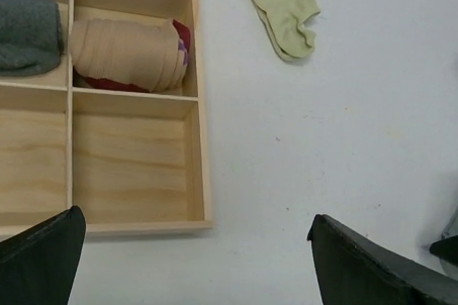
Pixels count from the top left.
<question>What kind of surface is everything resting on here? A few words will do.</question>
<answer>A plain white tabletop</answer>
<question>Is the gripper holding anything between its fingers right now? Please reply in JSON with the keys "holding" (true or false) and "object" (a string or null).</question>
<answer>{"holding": false, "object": null}</answer>
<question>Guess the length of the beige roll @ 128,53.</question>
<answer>Somewhere around 97 mm.</answer>
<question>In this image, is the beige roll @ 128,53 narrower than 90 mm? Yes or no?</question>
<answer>yes</answer>
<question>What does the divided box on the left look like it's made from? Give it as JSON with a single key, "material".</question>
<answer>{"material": "wood"}</answer>
